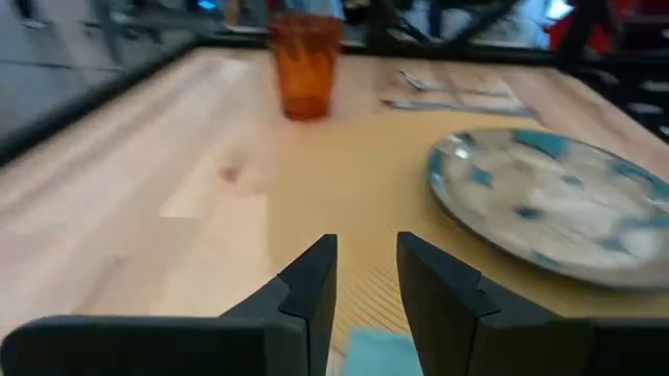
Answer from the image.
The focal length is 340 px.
Prompt: Checking alignment with the teal napkin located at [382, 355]: does the arm go left or right? Answer in JSON.
Response: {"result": "right"}

Prompt: how much left or right till im lined up with the plate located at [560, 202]
Use inches. Answer in JSON. Count right as positive.
Response: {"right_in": 7.2}

Prompt: Guess how far the teal napkin is from the lens. Use inches. Answer in JSON.
Response: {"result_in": 7.3}

Prompt: How far are the pincers' tips from the round tan placemat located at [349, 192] in inches? Answer in JSON.
Response: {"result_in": 8.0}

Prompt: Does pointing the jaws straight at the teal napkin require an upward or a downward shift in the gripper camera image? Answer in JSON.
Response: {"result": "down"}

Prompt: The plate: how far in front of the fingers, along the direction the hand points in inches? Answer in JSON.
Response: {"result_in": 6.9}

